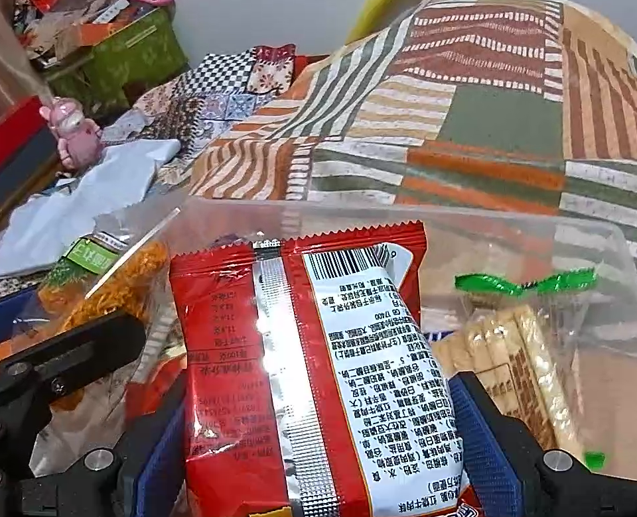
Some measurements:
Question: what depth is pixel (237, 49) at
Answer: Roughly 61.3 in

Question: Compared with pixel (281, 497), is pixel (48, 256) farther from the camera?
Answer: Yes

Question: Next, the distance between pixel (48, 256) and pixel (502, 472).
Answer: Roughly 29.5 in

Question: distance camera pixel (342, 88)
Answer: Roughly 17.6 in

